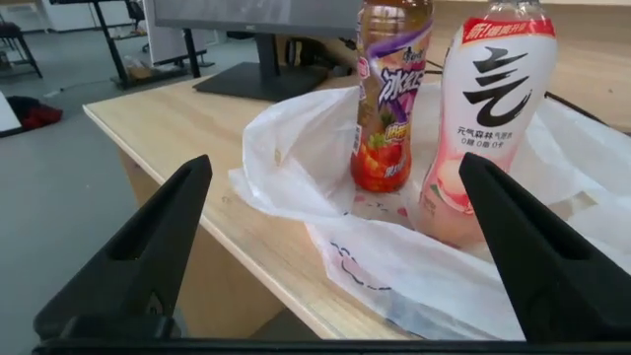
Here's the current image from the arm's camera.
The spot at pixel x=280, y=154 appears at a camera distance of 319 mm.
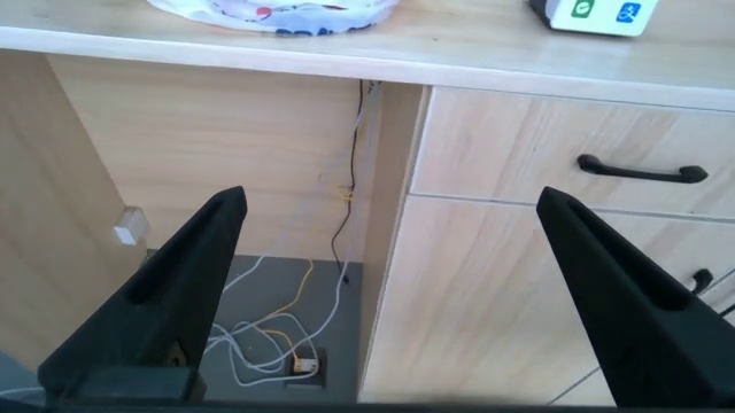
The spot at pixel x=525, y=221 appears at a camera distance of 451 mm.
